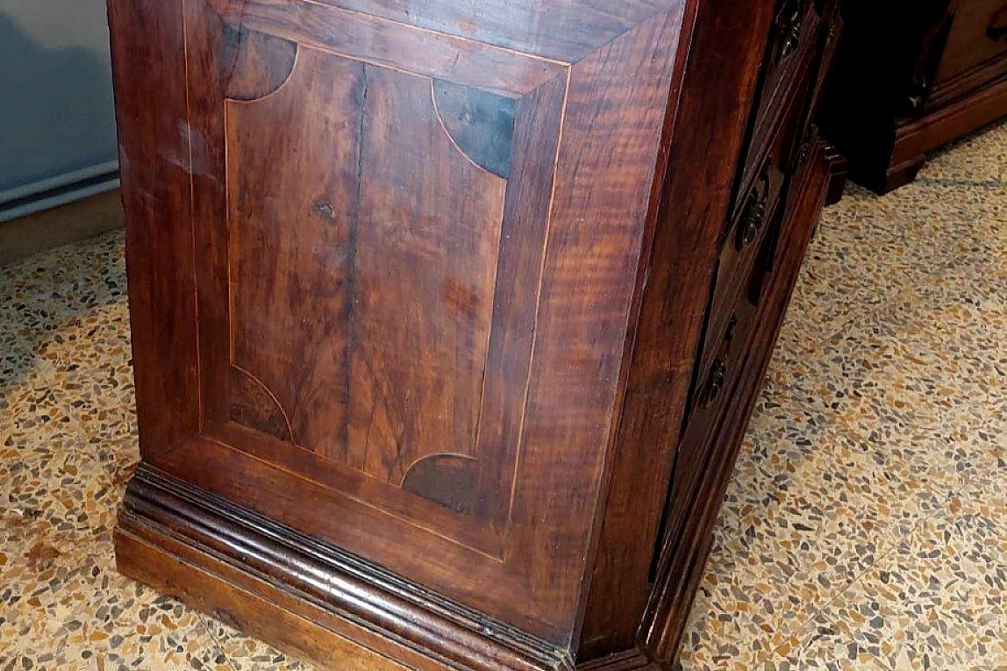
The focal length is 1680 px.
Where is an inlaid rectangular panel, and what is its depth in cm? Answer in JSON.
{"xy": [370, 254], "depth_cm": 158.9}
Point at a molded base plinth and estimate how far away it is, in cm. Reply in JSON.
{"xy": [403, 638], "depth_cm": 170.9}
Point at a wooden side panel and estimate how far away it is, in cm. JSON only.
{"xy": [398, 185], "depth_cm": 153.8}
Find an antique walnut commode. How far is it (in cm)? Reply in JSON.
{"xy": [474, 150], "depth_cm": 148.6}
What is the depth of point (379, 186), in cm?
154.9
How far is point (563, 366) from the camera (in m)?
1.531
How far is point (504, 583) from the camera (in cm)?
165.7
